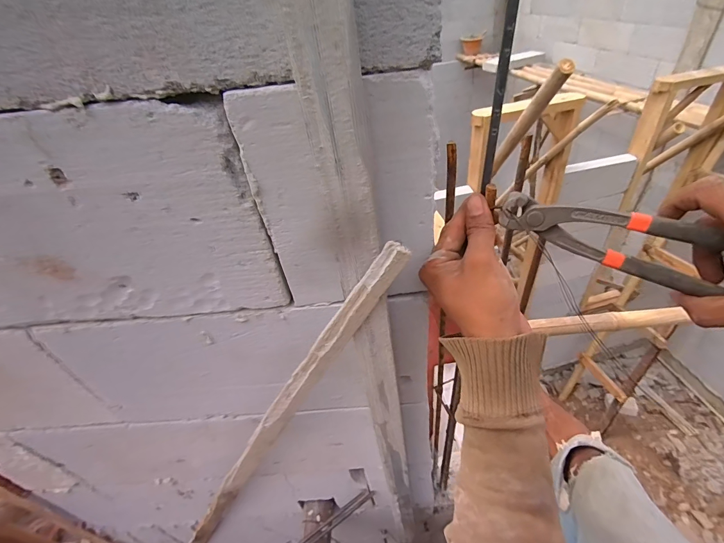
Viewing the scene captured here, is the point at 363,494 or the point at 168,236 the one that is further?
the point at 363,494

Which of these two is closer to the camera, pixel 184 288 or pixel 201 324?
pixel 184 288

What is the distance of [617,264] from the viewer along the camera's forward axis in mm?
273

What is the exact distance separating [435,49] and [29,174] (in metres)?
0.301

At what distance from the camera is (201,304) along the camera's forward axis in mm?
357

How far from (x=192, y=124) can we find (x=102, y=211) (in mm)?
113

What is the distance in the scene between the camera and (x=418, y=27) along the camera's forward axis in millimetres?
209

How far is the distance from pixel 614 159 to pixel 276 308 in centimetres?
201.9

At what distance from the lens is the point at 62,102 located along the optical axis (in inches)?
9.28

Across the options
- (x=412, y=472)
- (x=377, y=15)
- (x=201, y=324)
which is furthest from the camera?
(x=412, y=472)

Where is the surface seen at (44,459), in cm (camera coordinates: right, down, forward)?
(-48.9, 29.0, 56.9)

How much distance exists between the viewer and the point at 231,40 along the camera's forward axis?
214 millimetres

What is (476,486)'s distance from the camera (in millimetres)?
269

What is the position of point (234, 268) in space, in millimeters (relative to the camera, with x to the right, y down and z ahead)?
(-115, -3, 328)

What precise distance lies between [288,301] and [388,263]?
13.6cm

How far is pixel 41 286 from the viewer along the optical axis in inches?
13.38

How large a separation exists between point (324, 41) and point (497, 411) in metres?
0.261

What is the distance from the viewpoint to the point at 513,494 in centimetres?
25.6

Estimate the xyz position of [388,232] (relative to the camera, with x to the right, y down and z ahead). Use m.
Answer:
(0.023, -0.034, 0.301)

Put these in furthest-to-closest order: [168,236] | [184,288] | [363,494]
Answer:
[363,494] → [184,288] → [168,236]

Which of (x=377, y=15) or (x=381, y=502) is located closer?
(x=377, y=15)

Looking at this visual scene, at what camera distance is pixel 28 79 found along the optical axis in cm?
22.8

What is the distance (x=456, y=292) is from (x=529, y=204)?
9.2cm
